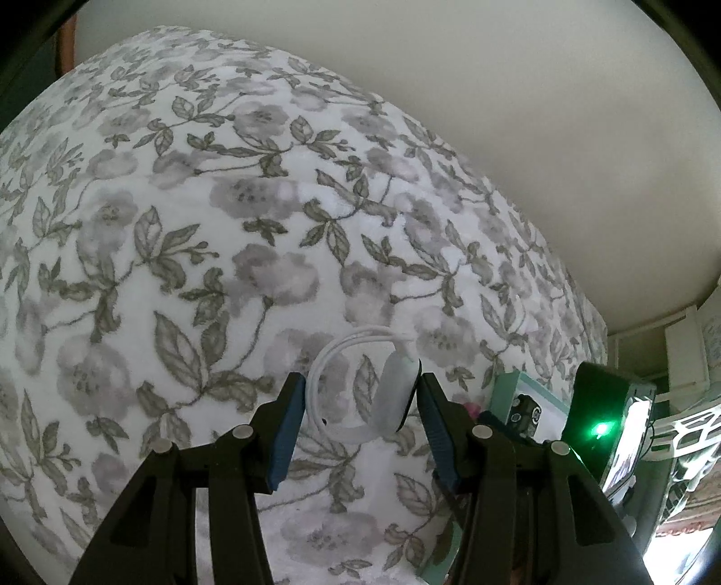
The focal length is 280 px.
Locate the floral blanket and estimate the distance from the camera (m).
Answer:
(189, 216), 0.176 m

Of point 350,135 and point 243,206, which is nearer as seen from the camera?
point 243,206

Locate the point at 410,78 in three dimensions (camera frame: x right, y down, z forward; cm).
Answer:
(7.8, -35.3, 30.7)

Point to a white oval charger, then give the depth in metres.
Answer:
(396,396), 0.110 metres

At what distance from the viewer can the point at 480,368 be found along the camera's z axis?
252mm

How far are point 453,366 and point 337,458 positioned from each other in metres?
0.131

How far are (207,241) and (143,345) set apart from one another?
89 millimetres

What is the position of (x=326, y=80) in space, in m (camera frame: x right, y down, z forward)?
(-0.048, -0.330, 0.296)

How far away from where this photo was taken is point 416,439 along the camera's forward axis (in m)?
0.205

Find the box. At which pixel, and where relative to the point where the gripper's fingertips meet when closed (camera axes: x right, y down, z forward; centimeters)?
(509, 387), offset (14.5, 4.0, 10.2)

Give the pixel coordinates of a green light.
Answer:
(600, 428)

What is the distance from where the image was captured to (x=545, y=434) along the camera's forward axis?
0.270 m

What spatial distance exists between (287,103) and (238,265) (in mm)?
224

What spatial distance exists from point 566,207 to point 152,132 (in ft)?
2.000

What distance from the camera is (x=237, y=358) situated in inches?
6.64

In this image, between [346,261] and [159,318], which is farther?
[346,261]

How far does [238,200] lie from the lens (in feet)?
0.641

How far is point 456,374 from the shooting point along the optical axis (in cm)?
23.8

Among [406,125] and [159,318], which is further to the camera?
[406,125]

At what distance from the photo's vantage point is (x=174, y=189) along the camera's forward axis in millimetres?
174

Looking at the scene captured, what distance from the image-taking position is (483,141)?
1.149 ft
